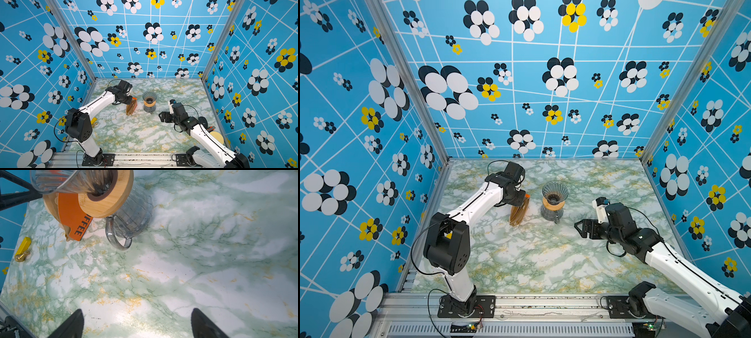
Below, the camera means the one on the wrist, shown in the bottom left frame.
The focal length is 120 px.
- tool tip to the jug seen at (132,215) along axis (inches): 5.8
- horizontal and vertical gripper correction for the jug seen at (132,215) (inches): left by 0.2 / up by 1.4
